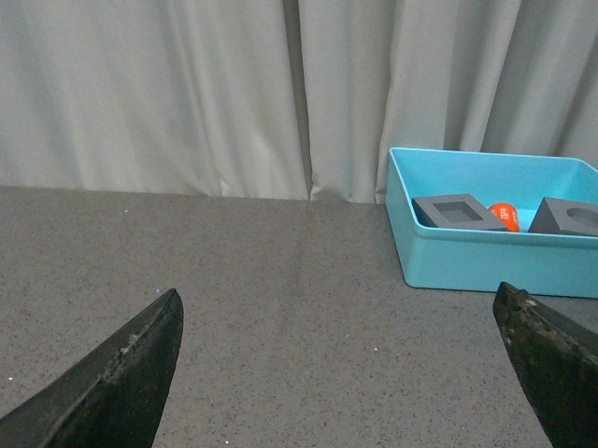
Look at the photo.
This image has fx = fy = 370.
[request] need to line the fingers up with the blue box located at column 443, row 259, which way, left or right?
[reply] right
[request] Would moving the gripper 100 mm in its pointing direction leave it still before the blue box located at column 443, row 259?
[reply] yes
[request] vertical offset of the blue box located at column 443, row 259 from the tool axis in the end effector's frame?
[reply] 192 mm down
